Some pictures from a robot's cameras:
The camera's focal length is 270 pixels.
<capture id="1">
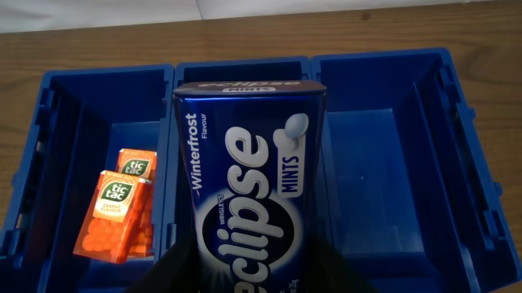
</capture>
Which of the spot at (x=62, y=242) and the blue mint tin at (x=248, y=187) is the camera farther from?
The spot at (x=62, y=242)

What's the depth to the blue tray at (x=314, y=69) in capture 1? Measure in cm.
19 cm

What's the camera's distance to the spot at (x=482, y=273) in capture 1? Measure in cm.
17 cm

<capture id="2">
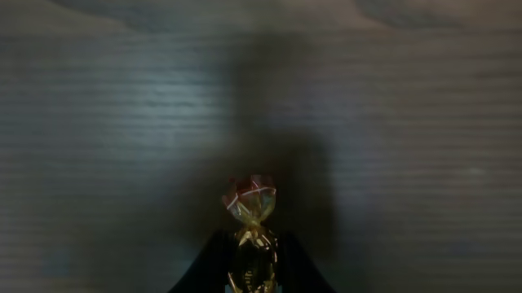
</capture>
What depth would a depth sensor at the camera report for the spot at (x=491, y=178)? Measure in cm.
11 cm

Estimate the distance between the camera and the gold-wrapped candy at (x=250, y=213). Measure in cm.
9 cm

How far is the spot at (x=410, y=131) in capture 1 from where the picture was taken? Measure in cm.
23 cm

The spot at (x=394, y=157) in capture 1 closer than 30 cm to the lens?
Yes

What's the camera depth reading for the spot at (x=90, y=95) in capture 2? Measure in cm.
10 cm

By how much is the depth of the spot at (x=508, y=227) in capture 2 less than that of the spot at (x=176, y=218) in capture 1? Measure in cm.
5 cm

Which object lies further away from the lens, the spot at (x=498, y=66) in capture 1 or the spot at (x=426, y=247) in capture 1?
The spot at (x=498, y=66) in capture 1

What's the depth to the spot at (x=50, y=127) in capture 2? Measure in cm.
10 cm

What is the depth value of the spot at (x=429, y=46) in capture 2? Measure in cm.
10 cm

